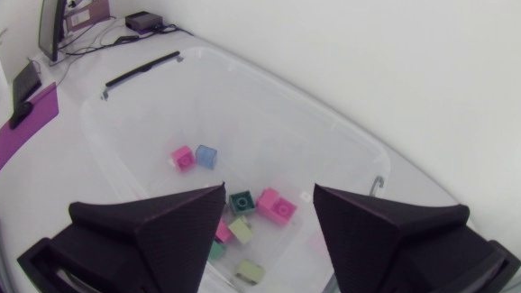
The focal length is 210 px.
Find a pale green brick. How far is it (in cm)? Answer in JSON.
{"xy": [249, 271], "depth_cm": 22.5}
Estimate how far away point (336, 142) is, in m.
0.438
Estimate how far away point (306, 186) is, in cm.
34.8
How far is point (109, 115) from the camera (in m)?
0.356
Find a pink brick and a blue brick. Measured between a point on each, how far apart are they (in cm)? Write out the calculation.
Pink brick: at (182, 156), depth: about 29.6 cm
Blue brick: at (206, 154), depth: about 31.0 cm
Gap in the image plane: about 3.7 cm
Depth gap = 31.0 - 29.6 = 1.4 cm
Distance = sqrt(gap in the image plane^2 + depth gap^2) = sqrt(3.7^2 + 1.4^2) = 4.0 cm
